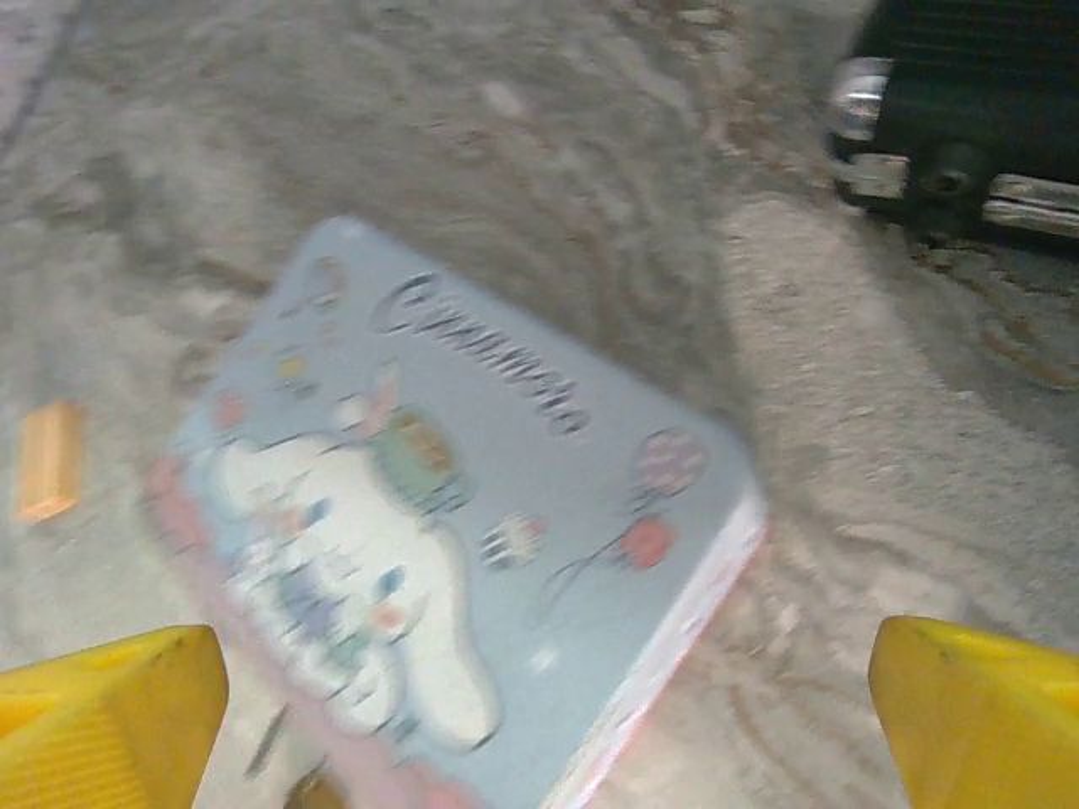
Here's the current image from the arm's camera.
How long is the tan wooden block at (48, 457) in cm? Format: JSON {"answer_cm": 6.4}
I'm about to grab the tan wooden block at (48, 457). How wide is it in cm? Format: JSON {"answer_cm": 3.3}
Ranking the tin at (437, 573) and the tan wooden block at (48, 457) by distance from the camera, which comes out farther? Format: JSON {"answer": "tan wooden block"}
